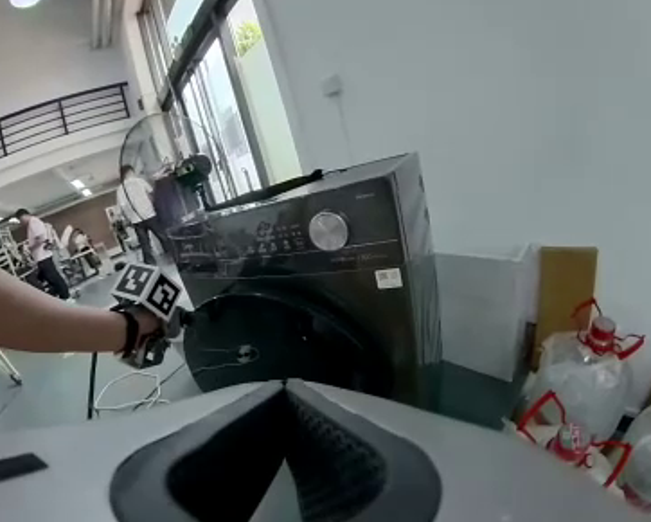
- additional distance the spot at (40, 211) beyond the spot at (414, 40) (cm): 277
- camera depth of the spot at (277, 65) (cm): 128
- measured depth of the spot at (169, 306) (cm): 38
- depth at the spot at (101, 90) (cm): 334
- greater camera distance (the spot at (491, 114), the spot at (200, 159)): spot at (200, 159)
